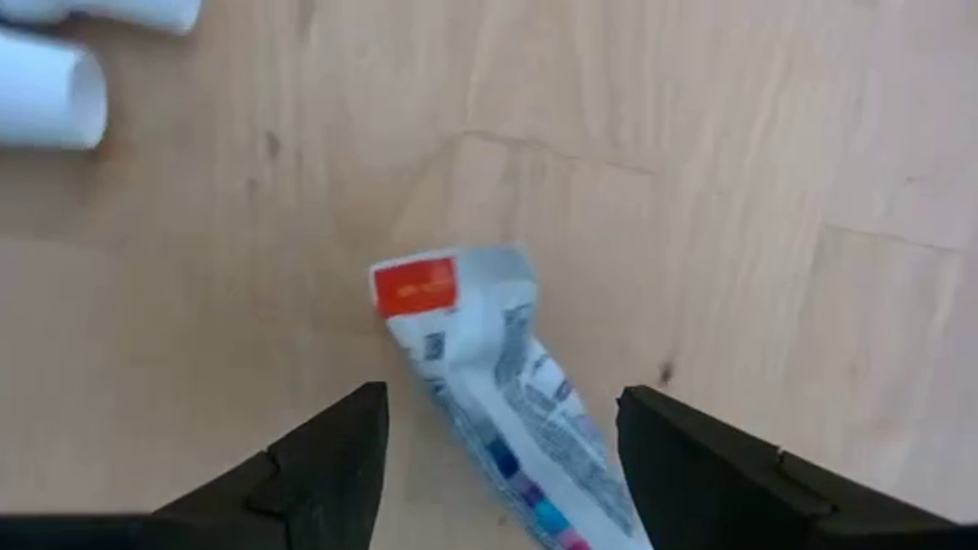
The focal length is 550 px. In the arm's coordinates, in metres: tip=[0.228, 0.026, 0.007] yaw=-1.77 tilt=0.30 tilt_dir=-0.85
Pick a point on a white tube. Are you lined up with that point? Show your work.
White tube: pixel (2, 85)
Where the gripper would land: (476, 378)
Error right in the image ~ -0.083 m
Error up in the image ~ 0.057 m
Image right, in the arm's axes = (cos(yaw), sin(yaw)) = (cos(-1.77), sin(-1.77)) = (-0.198, -0.980)
Image up, in the arm's axes = (-sin(yaw), cos(yaw)) = (0.980, -0.198)
Move = error right * image right + error up * image up = -0.083 * (-0.198, -0.980) + 0.057 * (0.980, -0.198) = (0.072, 0.070) m
Target = tip + move = (0.228, 0.026) + (0.072, 0.070) = (0.300, 0.096) m
Length of the move = sqrt(0.072**2 + 0.070**2) = 0.100 m
Lined up (within 0.02 m)? 0.100 >= 0.02, so no
